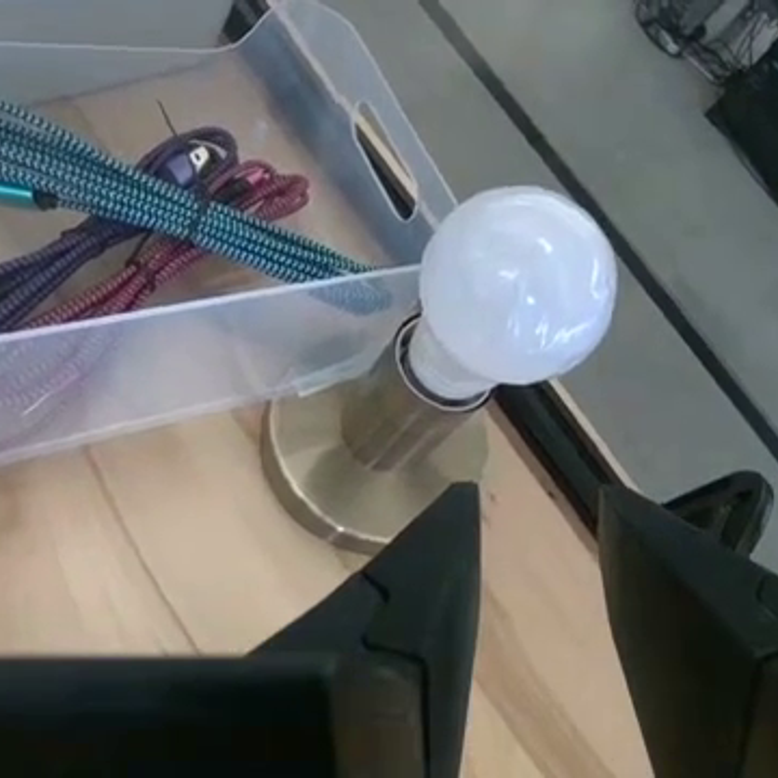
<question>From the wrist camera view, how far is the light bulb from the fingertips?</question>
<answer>About 0.100 m.</answer>
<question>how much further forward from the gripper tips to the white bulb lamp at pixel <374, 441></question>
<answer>Around 0.151 m to go.</answer>
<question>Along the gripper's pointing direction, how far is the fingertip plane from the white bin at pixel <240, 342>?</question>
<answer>About 0.121 m, forward only.</answer>
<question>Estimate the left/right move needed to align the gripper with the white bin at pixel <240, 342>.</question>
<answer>0.087 m left or so.</answer>
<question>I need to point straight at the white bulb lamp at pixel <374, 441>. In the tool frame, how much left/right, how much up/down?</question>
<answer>To center the white bulb lamp at pixel <374, 441> on the tool axis, the gripper moves 0.050 m left and 0.057 m down.</answer>
